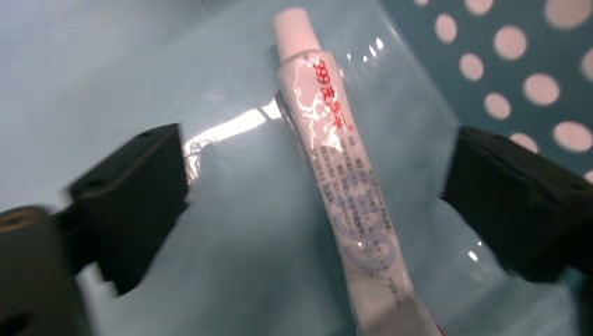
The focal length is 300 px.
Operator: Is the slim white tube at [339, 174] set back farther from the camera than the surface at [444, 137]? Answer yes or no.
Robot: no
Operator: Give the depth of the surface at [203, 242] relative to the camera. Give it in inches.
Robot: About 4.3 inches from the camera.
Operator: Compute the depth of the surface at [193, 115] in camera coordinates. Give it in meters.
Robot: The depth is 0.111 meters.
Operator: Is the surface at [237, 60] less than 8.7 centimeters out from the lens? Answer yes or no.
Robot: no
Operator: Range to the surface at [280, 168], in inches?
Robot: Close to 4.4 inches.
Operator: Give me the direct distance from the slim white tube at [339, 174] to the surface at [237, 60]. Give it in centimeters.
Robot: About 5.8 centimeters.
